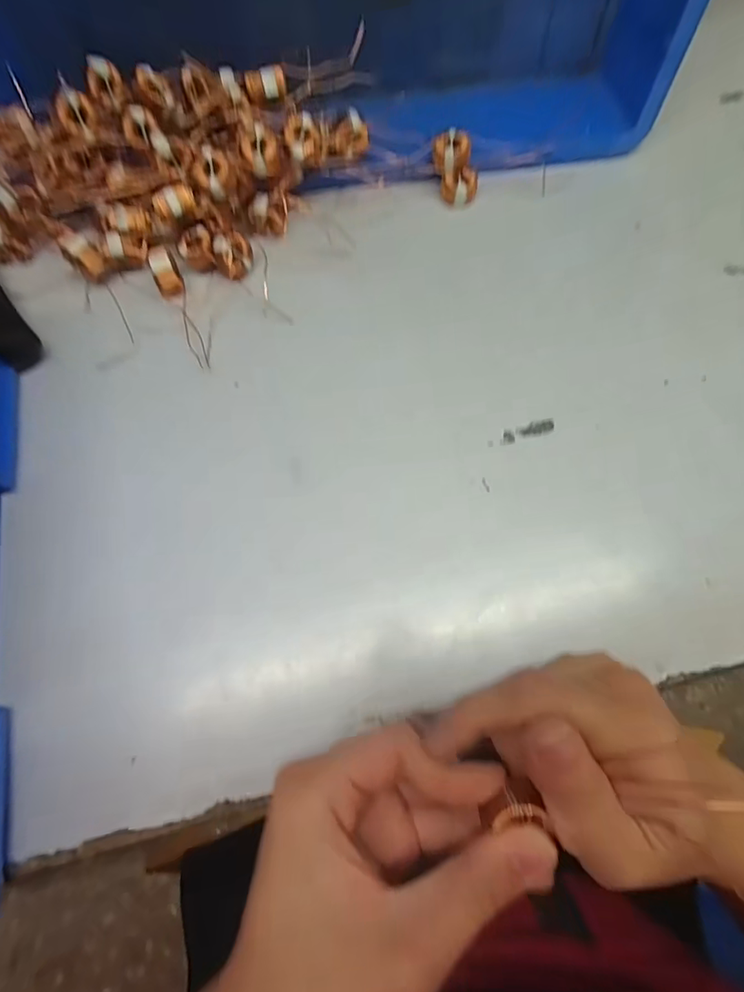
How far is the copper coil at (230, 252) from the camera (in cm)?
31.5
